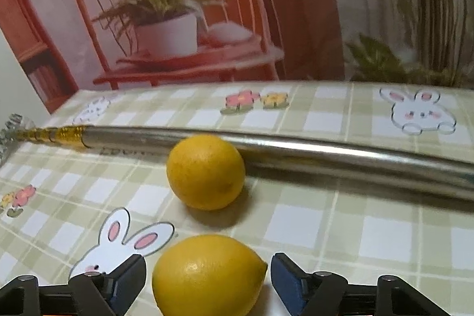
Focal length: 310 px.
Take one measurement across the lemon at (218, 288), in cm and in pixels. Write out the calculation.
Physical span ~ 5.5 cm
Opposite edges: (154, 267), (255, 300)
Apparent span = sqrt((255 - 154)**2 + (300 - 267)**2) = 106 px
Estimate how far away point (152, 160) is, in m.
0.303
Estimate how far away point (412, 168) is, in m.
0.169
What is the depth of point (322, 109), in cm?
28.4
